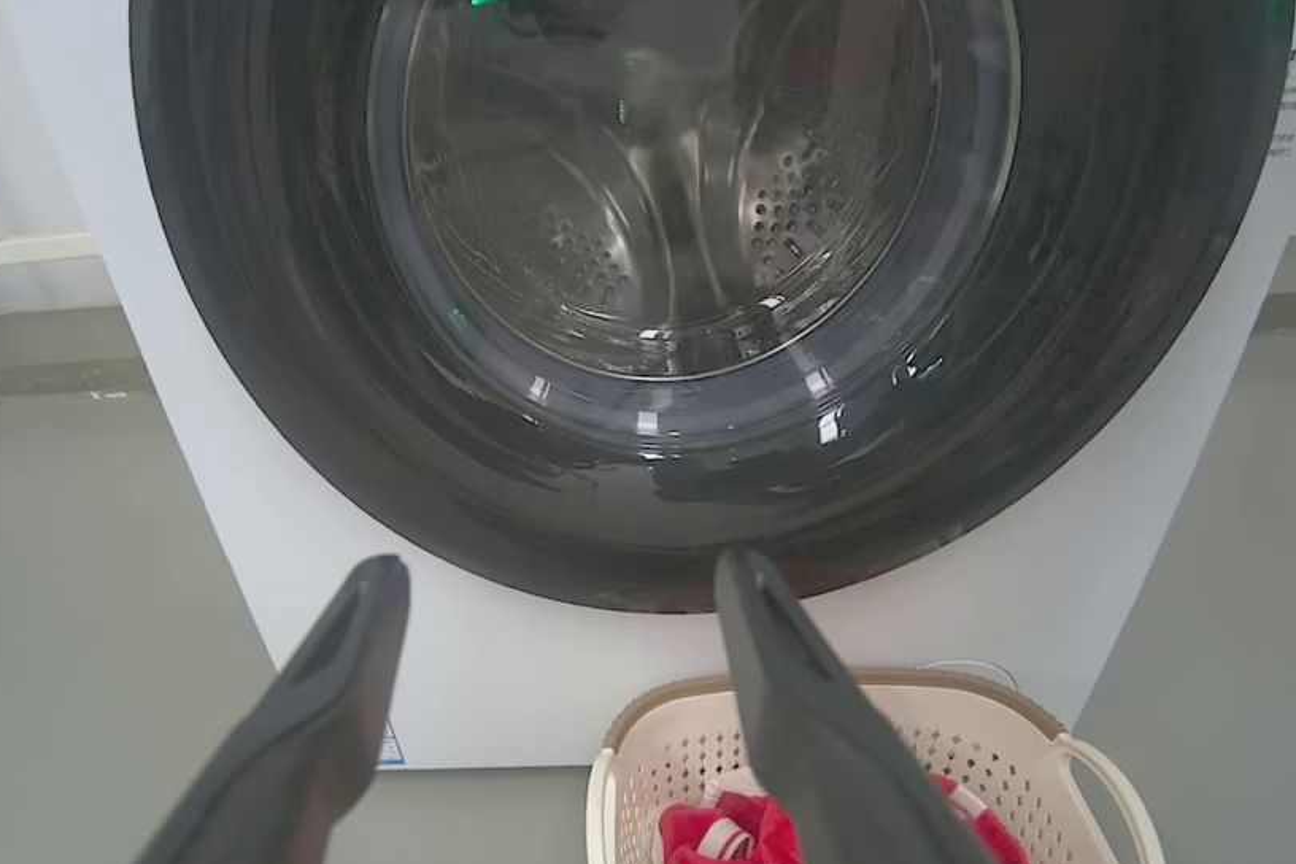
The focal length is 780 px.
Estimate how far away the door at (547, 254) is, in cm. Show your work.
Real span: about 48.9 cm
Endpoints: (175, 254), (1225, 254)
Span in the image = 1225 - 175 = 1050 px
Distance = focal length * real span / span in the image = 780 * 48.9 / 1050 = 36.3 cm
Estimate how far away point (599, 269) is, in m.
0.437
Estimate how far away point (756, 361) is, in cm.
45.6
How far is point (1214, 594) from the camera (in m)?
0.780
